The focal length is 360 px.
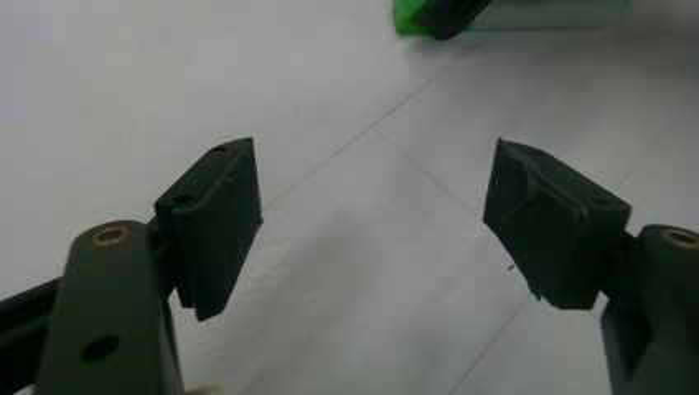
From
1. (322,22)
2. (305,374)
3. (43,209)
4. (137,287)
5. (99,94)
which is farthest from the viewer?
(322,22)

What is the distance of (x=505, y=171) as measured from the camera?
10.1cm

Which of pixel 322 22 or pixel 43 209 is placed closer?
pixel 43 209

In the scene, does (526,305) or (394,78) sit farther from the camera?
(394,78)

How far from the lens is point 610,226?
0.07m

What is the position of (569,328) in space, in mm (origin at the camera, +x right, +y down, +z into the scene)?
(78, 46, 125)

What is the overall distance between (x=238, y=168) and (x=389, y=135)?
81mm

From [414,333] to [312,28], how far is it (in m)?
0.16

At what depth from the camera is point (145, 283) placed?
0.06 m

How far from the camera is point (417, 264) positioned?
135mm

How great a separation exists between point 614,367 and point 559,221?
0.03 metres

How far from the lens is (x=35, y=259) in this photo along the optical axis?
13.2 cm

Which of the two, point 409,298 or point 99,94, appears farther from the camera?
point 99,94

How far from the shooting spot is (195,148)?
0.507ft

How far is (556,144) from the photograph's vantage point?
0.16 meters

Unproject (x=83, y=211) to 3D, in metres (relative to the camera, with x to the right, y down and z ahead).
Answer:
(-0.106, 0.005, 0.141)

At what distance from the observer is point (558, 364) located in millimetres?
120

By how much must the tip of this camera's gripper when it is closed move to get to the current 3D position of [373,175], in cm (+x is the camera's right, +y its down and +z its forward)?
(0.5, -0.5, 4.3)

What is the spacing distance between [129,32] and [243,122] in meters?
0.09

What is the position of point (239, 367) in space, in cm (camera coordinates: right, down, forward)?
(-3.6, 5.6, 11.8)

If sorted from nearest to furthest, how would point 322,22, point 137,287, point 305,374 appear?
point 137,287
point 305,374
point 322,22

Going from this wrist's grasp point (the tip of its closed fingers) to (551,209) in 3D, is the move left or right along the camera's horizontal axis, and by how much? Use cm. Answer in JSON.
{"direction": "right", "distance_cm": 4.1}

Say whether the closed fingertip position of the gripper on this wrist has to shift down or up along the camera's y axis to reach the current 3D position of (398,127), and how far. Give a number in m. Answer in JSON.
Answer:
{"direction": "up", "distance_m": 0.027}

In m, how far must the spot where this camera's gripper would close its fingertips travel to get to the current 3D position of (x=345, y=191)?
0.04

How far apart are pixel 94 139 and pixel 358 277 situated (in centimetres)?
13.0

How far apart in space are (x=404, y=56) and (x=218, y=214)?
0.14m

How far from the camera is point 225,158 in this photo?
9.5 centimetres
